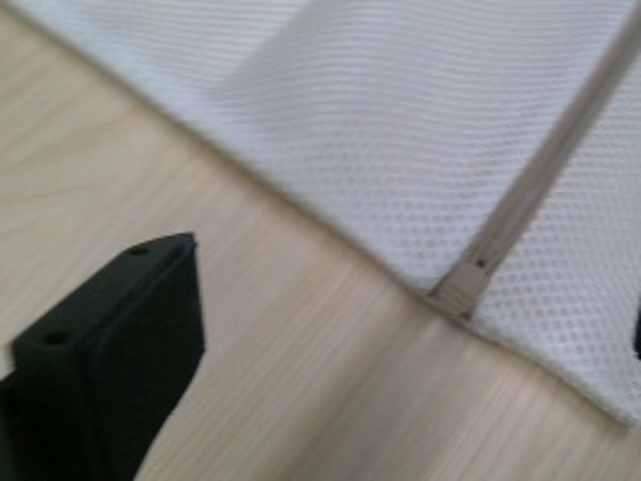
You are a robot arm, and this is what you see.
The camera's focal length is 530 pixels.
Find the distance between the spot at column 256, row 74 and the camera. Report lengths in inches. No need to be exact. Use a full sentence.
In camera coordinates, the spot at column 256, row 74 has a depth of 8 inches.
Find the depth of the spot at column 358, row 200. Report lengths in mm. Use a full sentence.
In camera coordinates, the spot at column 358, row 200 has a depth of 186 millimetres.
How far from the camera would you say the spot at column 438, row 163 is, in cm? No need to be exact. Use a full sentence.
In camera coordinates, the spot at column 438, row 163 has a depth of 19 centimetres.
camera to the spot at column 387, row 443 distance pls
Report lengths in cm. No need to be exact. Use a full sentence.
The depth of the spot at column 387, row 443 is 16 centimetres.
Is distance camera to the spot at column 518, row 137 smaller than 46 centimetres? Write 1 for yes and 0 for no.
1
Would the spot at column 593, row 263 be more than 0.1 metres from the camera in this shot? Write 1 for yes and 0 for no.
1
